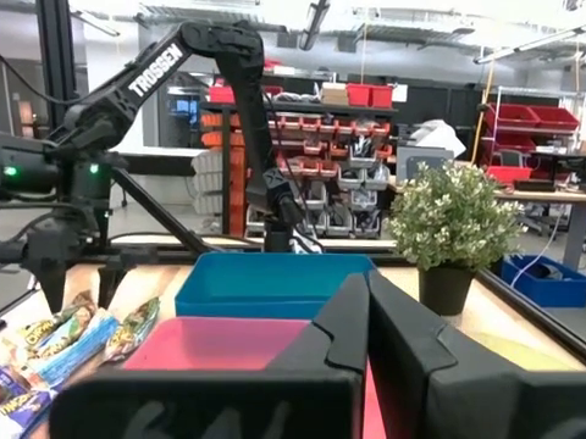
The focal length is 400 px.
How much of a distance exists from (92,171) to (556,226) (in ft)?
12.01

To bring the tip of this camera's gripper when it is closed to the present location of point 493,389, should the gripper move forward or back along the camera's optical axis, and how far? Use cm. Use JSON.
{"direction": "back", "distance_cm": 7.1}

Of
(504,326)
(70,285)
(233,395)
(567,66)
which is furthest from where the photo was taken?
(567,66)

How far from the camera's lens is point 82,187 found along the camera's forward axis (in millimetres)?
509

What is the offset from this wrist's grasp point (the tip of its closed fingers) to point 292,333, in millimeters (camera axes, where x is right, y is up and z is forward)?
(-19, -96, 291)

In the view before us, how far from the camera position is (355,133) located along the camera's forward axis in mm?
2238

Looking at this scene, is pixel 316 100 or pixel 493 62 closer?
pixel 316 100

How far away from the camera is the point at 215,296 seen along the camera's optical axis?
1.972 feet

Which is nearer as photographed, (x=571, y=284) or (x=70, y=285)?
(x=70, y=285)

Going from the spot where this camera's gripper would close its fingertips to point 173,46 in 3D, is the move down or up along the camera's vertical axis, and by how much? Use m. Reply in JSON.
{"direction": "up", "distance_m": 0.257}

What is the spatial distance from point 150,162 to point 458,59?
11.905ft

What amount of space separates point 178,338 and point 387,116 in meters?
2.12

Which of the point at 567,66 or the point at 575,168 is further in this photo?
the point at 567,66

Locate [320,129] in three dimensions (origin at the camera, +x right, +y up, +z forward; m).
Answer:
(0.161, 0.512, 2.256)

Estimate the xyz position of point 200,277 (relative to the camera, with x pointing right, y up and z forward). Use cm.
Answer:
(-12.7, -8.1, 56.3)

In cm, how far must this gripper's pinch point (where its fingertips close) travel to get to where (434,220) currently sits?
41.7

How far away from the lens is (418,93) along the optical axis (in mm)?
4507

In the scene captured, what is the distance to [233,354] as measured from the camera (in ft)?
1.32

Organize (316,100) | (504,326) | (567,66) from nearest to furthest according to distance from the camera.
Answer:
1. (504,326)
2. (316,100)
3. (567,66)

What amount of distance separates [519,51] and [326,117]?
11.900 ft

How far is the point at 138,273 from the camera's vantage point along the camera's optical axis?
68.5 centimetres

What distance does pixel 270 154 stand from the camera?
2.272ft

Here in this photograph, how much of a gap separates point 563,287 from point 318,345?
2.94 metres

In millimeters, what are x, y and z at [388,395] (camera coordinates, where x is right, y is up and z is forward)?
(19, -35, 77)

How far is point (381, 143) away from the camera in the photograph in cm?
228.2

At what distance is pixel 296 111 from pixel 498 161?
6.555 ft

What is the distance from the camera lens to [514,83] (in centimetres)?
457.3
